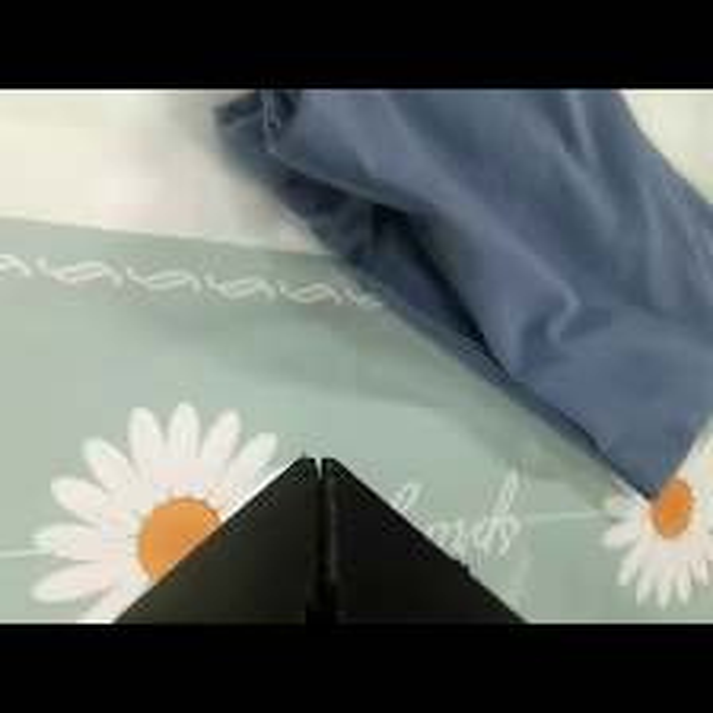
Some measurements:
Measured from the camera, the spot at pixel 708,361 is 0.452 metres away.
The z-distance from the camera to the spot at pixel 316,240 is 0.358 metres.
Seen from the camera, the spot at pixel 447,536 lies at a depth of 0.393 metres.
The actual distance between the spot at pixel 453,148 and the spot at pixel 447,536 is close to 0.195 metres.
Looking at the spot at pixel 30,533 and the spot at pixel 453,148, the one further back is the spot at pixel 453,148.
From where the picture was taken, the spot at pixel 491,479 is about 0.407 metres away.
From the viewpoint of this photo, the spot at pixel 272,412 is 0.348 metres away.
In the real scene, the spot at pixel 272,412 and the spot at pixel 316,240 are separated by 0.083 metres, point to point.
